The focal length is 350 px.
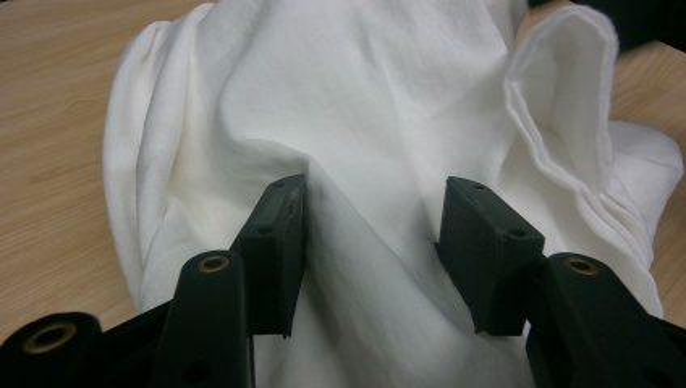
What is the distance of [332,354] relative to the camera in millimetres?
101

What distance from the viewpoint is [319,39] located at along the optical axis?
15.6 cm

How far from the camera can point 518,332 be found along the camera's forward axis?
76mm

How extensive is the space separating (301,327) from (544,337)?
0.06 metres

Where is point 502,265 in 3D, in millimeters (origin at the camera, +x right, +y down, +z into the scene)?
(33, 15, 72)

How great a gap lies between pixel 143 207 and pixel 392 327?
98 mm

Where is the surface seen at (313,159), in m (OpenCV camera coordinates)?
(-0.010, -0.012, 0.123)

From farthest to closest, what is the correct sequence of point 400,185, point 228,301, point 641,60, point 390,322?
point 641,60 → point 400,185 → point 390,322 → point 228,301

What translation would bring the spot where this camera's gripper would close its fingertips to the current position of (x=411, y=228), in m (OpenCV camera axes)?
(0.014, 0.006, 0.012)

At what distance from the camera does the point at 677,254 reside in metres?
0.19

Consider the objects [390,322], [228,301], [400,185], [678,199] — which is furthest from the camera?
[678,199]

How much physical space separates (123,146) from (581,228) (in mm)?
208

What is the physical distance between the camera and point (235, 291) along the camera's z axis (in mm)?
62

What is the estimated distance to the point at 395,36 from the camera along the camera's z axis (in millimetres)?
160

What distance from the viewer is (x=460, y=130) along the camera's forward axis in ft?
0.52

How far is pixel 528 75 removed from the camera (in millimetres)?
147

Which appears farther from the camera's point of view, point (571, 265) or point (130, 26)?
point (130, 26)

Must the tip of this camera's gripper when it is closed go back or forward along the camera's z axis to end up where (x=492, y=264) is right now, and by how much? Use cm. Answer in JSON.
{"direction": "back", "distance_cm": 3.8}

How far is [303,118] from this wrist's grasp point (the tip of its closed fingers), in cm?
5.5

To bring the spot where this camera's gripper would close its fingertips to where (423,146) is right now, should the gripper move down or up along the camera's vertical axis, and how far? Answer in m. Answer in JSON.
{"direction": "up", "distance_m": 0.027}

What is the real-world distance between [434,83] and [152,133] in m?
0.12

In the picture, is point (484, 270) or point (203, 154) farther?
point (203, 154)

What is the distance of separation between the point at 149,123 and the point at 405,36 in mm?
118

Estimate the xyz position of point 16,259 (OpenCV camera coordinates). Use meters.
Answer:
(-0.163, 0.033, 0.175)

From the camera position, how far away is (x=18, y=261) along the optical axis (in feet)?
0.57

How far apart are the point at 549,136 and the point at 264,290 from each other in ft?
0.50

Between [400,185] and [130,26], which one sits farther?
[130,26]
